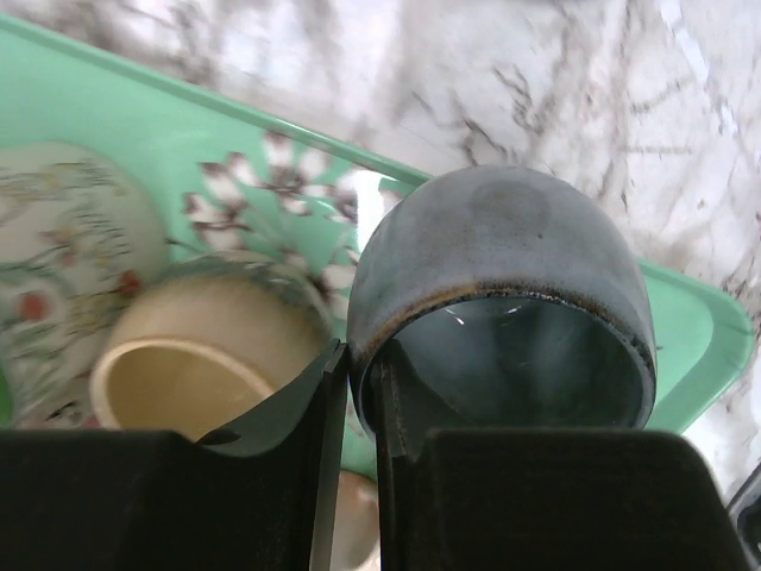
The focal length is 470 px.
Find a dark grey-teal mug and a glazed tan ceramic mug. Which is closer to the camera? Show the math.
Dark grey-teal mug: pixel (503, 284), depth ~ 11.0 cm
Glazed tan ceramic mug: pixel (233, 321), depth ~ 18.1 cm
Compare the depths: 11.0 < 18.1
Closer to the camera: dark grey-teal mug
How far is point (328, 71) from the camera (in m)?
0.21
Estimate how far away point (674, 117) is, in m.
0.20
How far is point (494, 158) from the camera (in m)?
0.22
